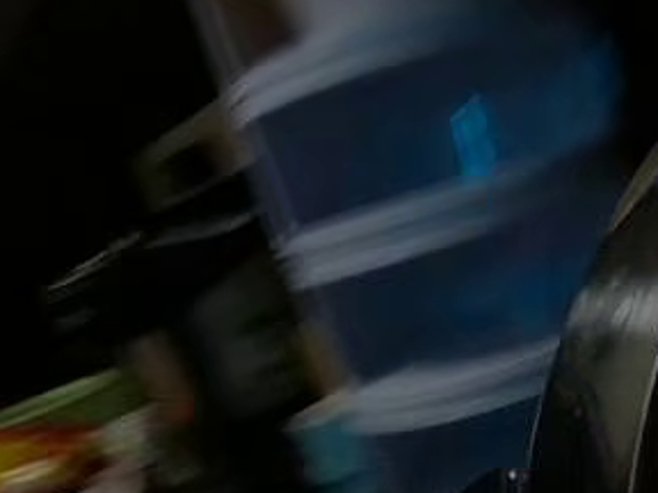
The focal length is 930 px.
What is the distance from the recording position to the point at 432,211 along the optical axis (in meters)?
0.521

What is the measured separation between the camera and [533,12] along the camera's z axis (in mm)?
509

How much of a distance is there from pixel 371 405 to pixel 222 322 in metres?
0.270

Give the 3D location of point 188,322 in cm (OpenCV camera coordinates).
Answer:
(-11.8, 6.6, 81.7)

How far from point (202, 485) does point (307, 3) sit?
45.5 centimetres

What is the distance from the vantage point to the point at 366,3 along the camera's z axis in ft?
1.697

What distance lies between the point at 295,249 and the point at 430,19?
15.8 cm

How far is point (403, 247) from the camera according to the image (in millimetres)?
529

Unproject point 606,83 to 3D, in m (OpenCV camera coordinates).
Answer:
(0.163, -0.097, 0.536)

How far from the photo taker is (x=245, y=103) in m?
0.560

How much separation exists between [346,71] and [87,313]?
1.196 feet

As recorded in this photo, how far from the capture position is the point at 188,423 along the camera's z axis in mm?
826

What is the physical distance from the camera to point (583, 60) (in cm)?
52.6

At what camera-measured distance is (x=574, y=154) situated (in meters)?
0.527

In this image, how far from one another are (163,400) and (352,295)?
0.332 meters

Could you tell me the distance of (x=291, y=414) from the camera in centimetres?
83.9

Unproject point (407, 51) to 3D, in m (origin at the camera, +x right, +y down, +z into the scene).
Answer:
(0.043, -0.104, 0.505)
